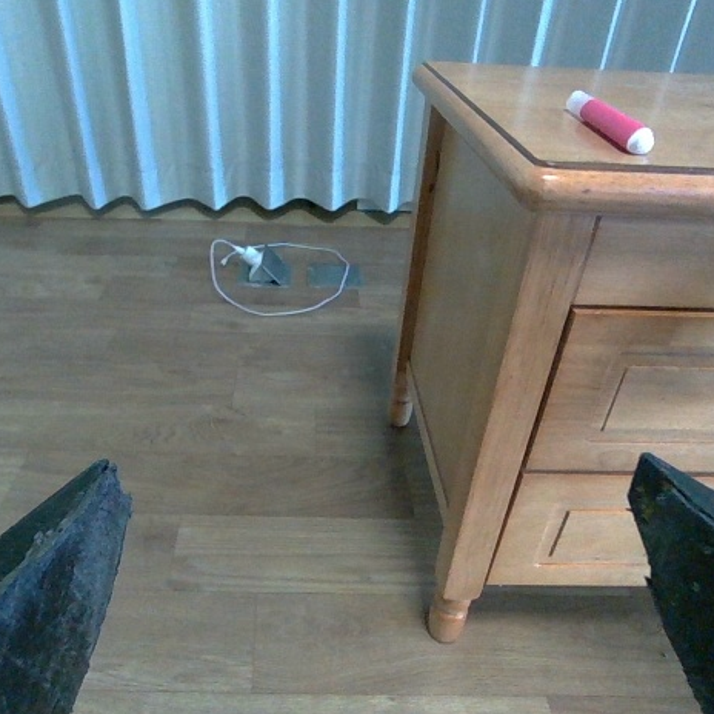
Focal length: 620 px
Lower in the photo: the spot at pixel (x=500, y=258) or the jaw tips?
the jaw tips
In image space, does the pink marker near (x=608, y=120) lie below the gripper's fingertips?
no
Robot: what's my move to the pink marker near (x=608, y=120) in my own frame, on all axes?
right by 18.5 cm, up by 0.5 cm, forward by 34.4 cm
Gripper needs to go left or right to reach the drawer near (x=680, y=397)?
right
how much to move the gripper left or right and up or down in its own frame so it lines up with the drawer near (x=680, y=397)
right by 26.2 cm, down by 17.8 cm
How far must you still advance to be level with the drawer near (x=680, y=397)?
29.4 cm
